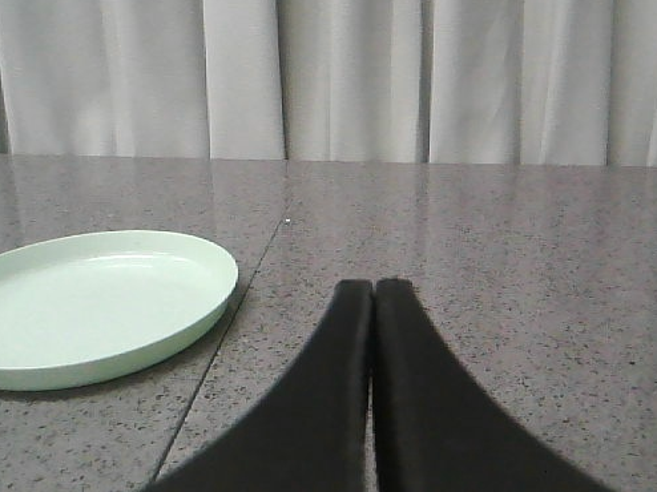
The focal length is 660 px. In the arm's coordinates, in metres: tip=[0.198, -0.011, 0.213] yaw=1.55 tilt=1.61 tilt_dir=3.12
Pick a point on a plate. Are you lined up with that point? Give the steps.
Plate: at (84, 306)
Where the gripper would land if lowered straight down: below the picture
Gap right in the picture ≈ -0.182 m
Gap up in the picture ≈ 0.276 m
Picture right, in the arm's axes = (cos(yaw), sin(yaw)) = (cos(1.55), sin(1.55)) = (0.021, 1.000)
Picture up, in the arm's axes = (-sin(yaw), cos(yaw)) = (-1.000, 0.021)
Move = gap right · picture right + gap up · picture up = -0.182 · (0.021, 1.000) + 0.276 · (-1.000, 0.021) = (-0.280, -0.176) m
Goal = tip + move = (0.198, -0.011) + (-0.280, -0.176) = (-0.082, -0.187) m
Length of the move = √((-0.280)² + (-0.176)²) = 0.331 m
Lined up (within 0.02 m)? 0.331 ≥ 0.02, so no
